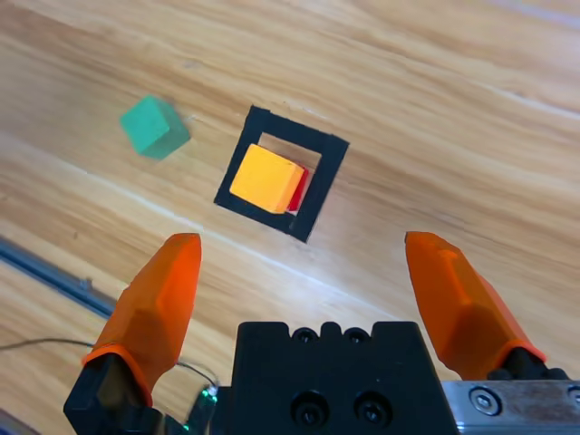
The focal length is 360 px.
Would you mind estimating how wide the green cube at 150,126 is?
A) 0.029 m B) 0.016 m C) 0.055 m
C) 0.055 m

Work out which of the yellow cube at 265,178 and the green cube at 150,126 is closer to the camera.
A) the green cube B) the yellow cube
B) the yellow cube

